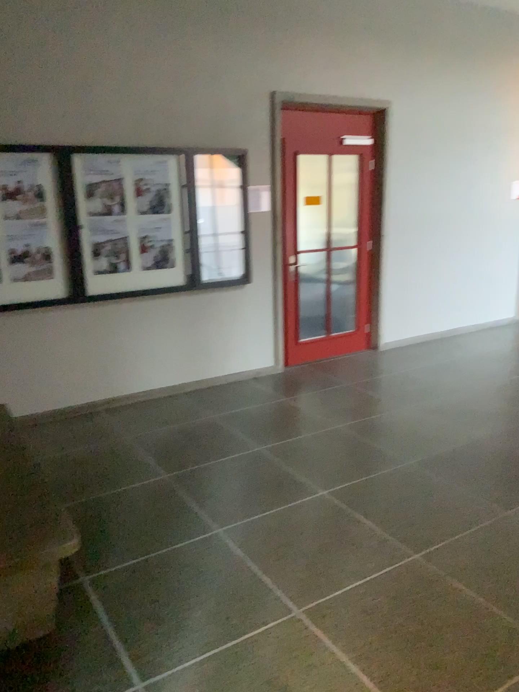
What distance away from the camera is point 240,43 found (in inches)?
183

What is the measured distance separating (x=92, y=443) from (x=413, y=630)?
247cm

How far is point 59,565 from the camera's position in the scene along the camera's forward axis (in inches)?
88.8

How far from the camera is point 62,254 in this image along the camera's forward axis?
13.9 feet

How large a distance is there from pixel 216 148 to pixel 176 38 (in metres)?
0.86

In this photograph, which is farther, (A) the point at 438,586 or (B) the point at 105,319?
(B) the point at 105,319

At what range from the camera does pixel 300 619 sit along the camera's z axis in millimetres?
2279

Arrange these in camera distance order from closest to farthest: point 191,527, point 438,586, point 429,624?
point 429,624, point 438,586, point 191,527

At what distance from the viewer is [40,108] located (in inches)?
156

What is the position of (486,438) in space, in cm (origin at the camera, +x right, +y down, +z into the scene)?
(154, 67, 389)

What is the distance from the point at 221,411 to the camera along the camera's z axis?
14.8 ft

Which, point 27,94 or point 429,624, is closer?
point 429,624

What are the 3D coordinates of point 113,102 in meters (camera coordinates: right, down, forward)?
(-1.06, -1.73, 4.22)

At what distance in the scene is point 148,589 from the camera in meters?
2.47

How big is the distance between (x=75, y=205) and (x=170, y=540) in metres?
2.57

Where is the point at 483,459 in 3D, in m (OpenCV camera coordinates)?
(1.40, 0.75, 3.58)

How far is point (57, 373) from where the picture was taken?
14.5 feet

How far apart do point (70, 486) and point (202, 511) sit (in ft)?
2.67

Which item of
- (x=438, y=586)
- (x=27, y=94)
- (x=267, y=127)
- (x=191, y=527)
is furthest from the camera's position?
(x=267, y=127)

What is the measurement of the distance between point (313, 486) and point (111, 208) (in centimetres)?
257

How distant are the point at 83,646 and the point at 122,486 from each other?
1.20 metres

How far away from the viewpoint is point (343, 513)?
3025mm

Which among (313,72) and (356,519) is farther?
(313,72)
